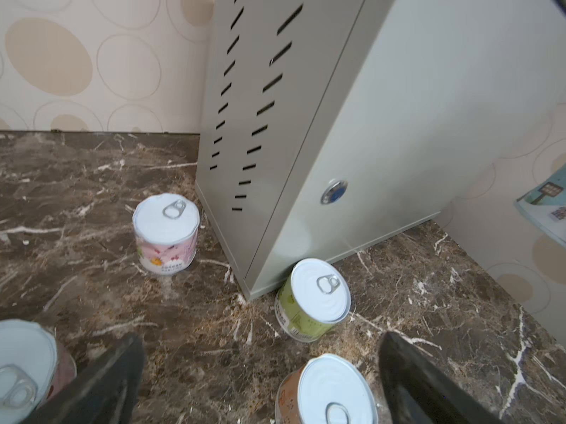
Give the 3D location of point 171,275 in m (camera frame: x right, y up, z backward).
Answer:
(-0.143, -0.076, -0.290)

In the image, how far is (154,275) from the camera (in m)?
0.28

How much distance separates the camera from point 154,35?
1.295 feet

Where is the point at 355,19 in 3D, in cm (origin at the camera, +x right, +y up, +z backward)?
(3.7, 9.6, -13.0)

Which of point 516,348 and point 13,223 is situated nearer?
point 13,223

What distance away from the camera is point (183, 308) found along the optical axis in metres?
0.27

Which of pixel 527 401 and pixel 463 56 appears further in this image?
pixel 527 401

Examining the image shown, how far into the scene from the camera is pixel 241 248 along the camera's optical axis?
29.2 centimetres

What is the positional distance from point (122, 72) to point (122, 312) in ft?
1.29

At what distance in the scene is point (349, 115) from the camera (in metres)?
0.15

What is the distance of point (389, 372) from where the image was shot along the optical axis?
90 mm

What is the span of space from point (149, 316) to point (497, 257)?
717mm

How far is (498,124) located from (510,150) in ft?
0.93

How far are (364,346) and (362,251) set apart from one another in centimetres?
16.2

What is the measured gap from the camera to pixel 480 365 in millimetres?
374

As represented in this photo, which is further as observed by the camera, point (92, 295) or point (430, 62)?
point (92, 295)

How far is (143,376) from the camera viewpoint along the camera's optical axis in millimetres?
217
